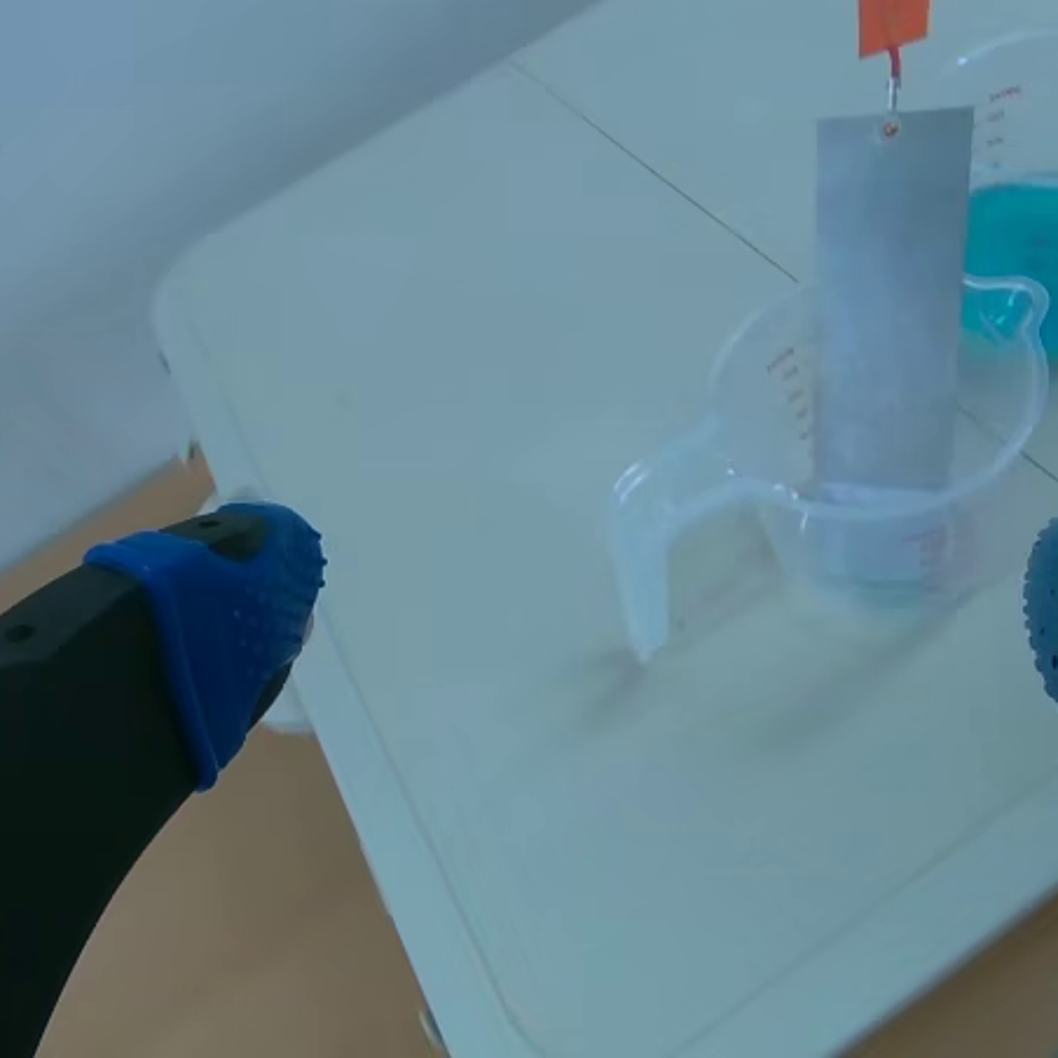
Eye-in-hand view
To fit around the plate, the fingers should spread 4.4 centimeters.
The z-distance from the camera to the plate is 28.5 centimeters.
